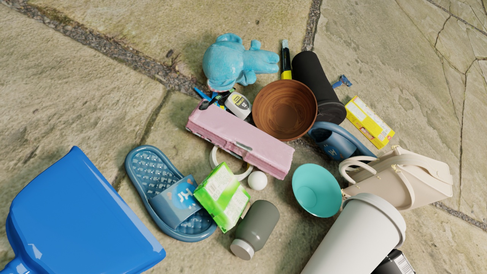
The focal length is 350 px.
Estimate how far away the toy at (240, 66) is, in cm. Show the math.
Opposite edges: (202, 60), (279, 60)
Real size parallel to the image plane: about 18.3 cm
Size in the image = 279 - 202 = 77 px
Depth = focal length * real size / size in the image = 350 * 18.3 / 77 = 83.2 cm
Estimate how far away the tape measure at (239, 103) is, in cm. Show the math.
Opposite edges: (228, 96), (249, 113)
Real size parallel to the image plane: about 6.4 cm
Size in the image = sqrt((249 - 228)^2 + (113 - 96)^2) = 27 px
Depth = focal length * real size / size in the image = 350 * 6.4 / 27 = 83.0 cm
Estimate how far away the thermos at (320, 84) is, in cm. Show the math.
Opposite edges: (299, 52), (338, 124)
Real size parallel to the image plane: about 21.0 cm
Size in the image = sqrt((338 - 299)^2 + (124 - 52)^2) = 82 px
Depth = focal length * real size / size in the image = 350 * 21.0 / 82 = 89.6 cm
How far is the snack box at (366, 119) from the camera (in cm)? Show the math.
Opposite edges: (347, 102), (388, 142)
Real size parallel to the image plane: about 15.7 cm
Size in the image = sqrt((388 - 347)^2 + (142 - 102)^2) = 57 px
Depth = focal length * real size / size in the image = 350 * 15.7 / 57 = 96.4 cm
